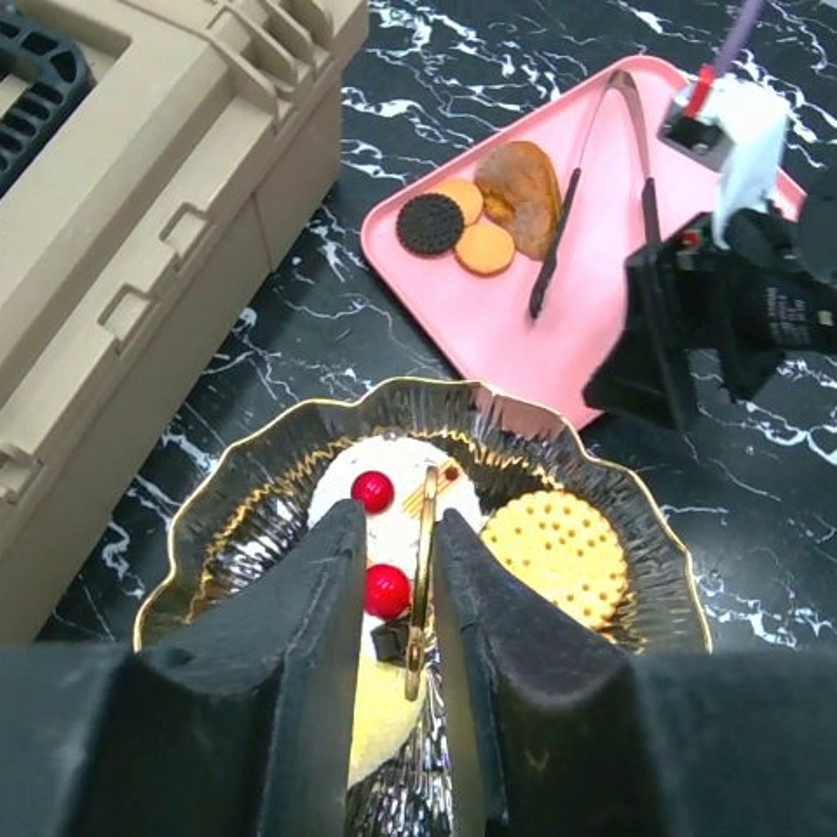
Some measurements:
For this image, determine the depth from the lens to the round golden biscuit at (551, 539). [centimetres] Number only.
24.2
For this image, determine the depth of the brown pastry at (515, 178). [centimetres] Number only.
55.5
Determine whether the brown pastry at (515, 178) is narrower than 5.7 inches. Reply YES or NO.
YES
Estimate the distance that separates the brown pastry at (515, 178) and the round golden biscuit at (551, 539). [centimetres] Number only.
38.4
